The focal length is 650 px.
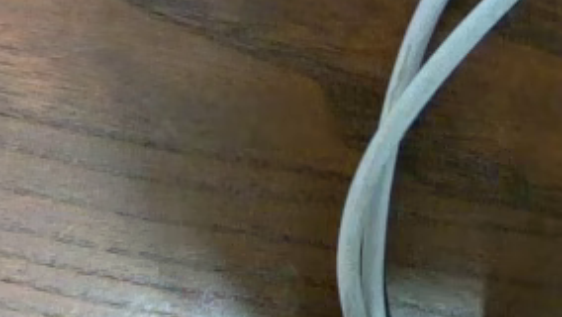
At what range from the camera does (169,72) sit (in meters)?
0.085

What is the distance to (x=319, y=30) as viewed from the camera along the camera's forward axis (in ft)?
0.263

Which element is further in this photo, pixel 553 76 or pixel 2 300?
pixel 2 300

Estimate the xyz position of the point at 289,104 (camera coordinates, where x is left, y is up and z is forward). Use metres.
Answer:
(-0.002, 0.007, 0.083)

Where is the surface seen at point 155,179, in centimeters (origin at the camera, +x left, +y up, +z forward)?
(1.6, -0.3, 9.0)

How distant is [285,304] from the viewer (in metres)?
0.092

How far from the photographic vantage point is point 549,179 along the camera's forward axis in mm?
80

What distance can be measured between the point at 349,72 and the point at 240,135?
0.054 feet

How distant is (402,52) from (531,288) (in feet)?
0.122

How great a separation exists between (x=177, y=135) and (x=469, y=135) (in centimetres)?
3.8

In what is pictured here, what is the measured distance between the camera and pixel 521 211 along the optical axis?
0.081 metres

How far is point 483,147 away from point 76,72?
5.2cm

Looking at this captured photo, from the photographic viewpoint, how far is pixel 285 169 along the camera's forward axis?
0.086 meters

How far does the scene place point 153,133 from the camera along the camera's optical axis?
8.8 centimetres

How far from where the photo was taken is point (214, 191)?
0.089 metres

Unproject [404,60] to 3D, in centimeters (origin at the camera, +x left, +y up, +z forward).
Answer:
(-1.5, 1.2, 7.8)

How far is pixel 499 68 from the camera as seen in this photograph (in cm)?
7.7

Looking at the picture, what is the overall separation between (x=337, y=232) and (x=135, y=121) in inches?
1.17

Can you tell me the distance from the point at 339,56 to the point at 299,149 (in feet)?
0.043
